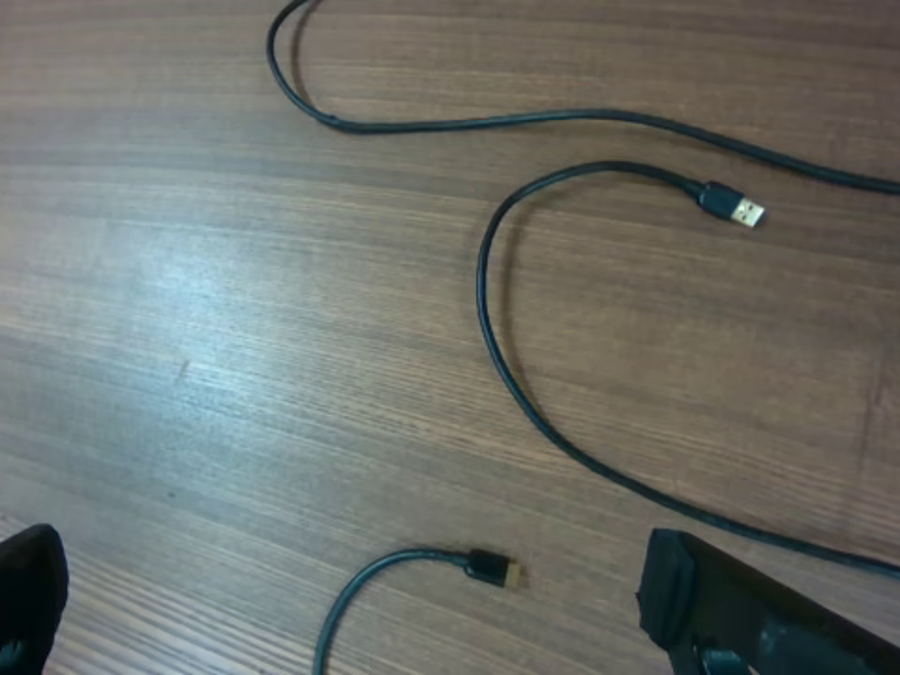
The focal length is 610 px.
Give the straight-line distance between the black connector at (720, 199) and the tool tip. Reply in plain English.
The black connector at (720, 199) sits 12.9 inches from the gripper's fingertips.
